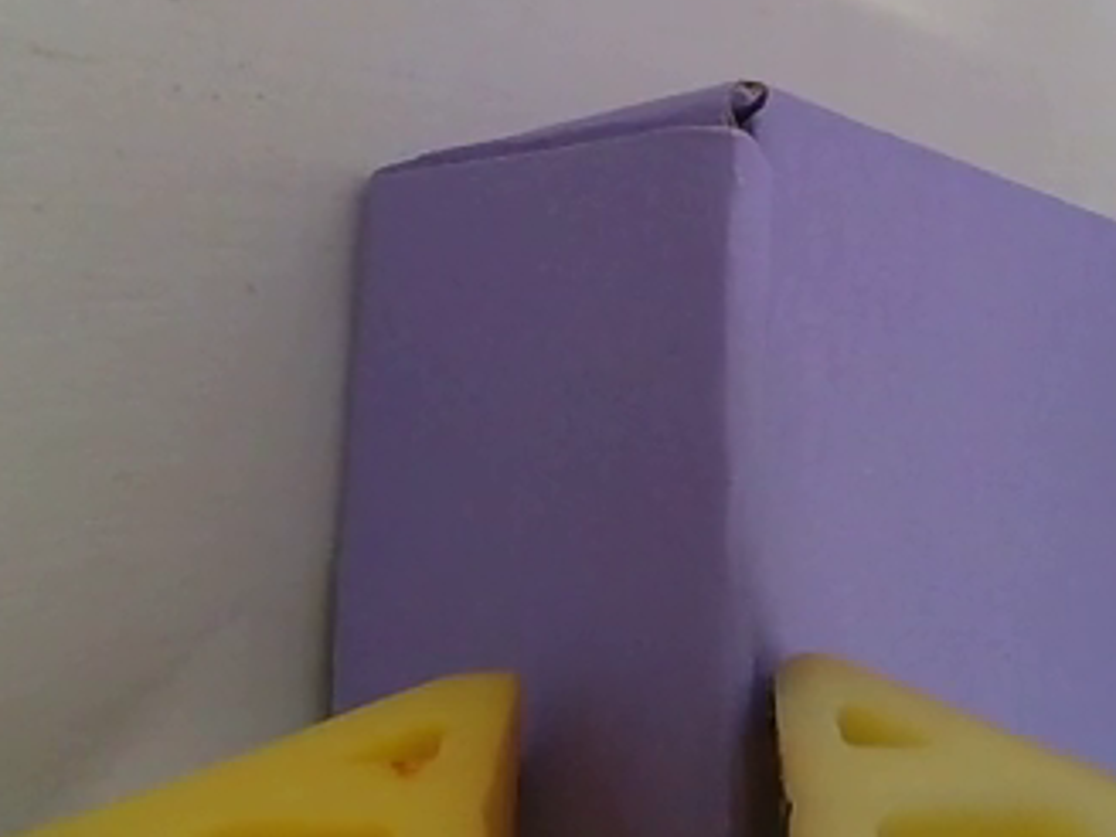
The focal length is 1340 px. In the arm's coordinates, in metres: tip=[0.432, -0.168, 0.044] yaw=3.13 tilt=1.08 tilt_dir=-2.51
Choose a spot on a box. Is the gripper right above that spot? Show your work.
Box: at (740, 382)
Spot straight below the gripper: (334, 682)
Gap right in the image: about -0.003 m
Gap up in the image: about 0.025 m
Image right, in the arm's axes = (cos(yaw), sin(yaw)) = (cos(3.13), sin(3.13)) = (-1.000, 0.012)
Image up, in the arm's axes = (-sin(yaw), cos(yaw)) = (-0.012, -1.000)
Move = gap right * image right + gap up * image up = -0.003 * (-1.000, 0.012) + 0.025 * (-0.012, -1.000) = (0.003, -0.025) m
Target = tip + move = (0.432, -0.168) + (0.003, -0.025) = (0.435, -0.193) m
Distance to move = sqrt(0.003^2 + (-0.025)^2) = 0.025 m
Lined up (within 0.02 m)? 0.025 >= 0.02, so no
